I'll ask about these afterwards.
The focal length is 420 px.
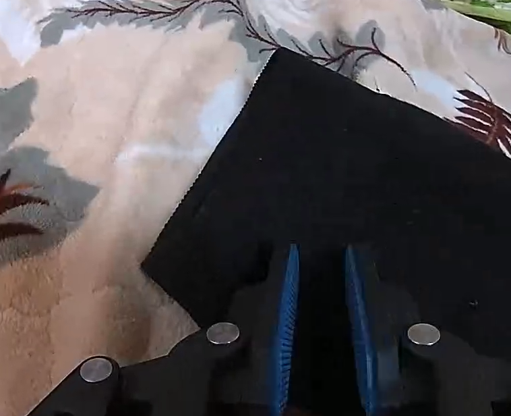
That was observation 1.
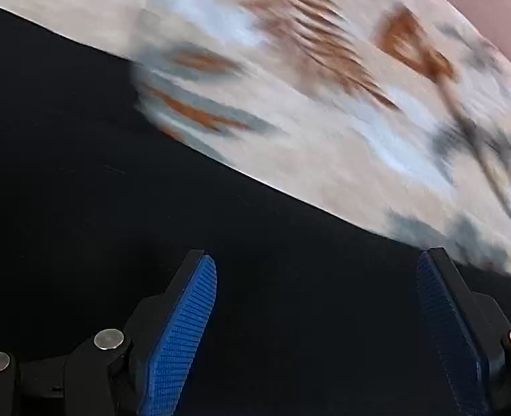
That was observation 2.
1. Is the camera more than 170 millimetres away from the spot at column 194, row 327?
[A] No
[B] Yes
[A] No
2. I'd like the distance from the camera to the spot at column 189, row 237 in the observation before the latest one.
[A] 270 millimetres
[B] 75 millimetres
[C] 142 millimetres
[C] 142 millimetres
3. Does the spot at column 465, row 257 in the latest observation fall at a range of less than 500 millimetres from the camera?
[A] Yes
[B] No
[A] Yes
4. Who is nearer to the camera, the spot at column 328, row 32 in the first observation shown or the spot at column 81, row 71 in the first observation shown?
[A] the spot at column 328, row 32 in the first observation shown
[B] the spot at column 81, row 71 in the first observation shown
[B] the spot at column 81, row 71 in the first observation shown
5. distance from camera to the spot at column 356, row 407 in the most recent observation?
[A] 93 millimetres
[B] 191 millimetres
[B] 191 millimetres
